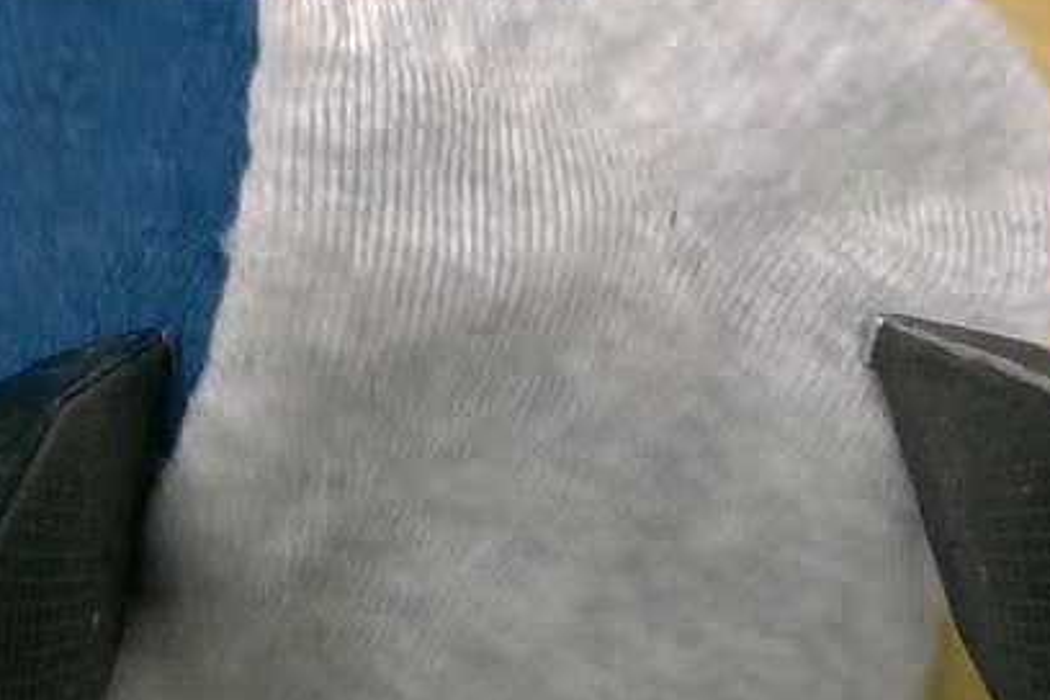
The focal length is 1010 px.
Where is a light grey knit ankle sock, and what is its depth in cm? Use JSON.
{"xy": [536, 536], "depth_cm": 9.0}
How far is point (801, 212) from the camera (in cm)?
10.4
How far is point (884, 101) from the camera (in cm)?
10.7
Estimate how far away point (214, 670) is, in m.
0.086
